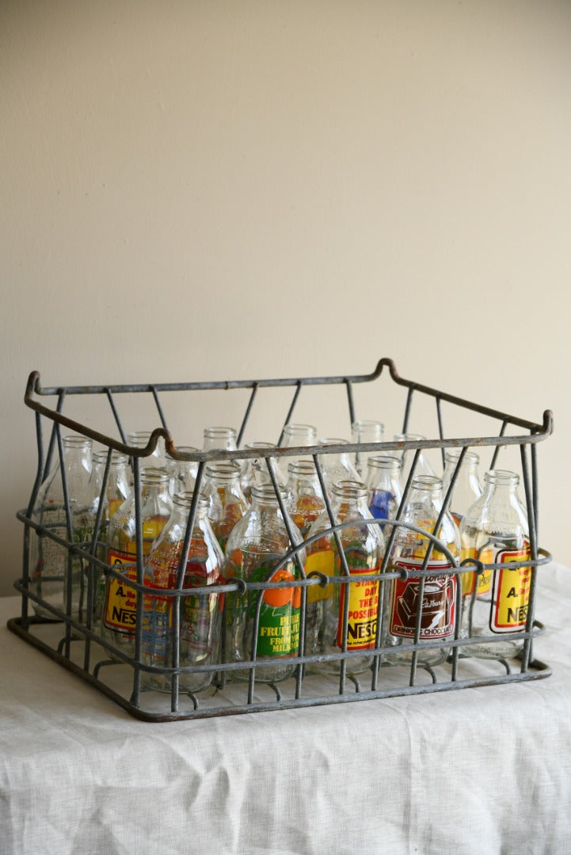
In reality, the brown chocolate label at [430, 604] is 6 centimetres wide.
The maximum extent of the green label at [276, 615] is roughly 8 centimetres.
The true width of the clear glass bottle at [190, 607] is 7 centimetres.
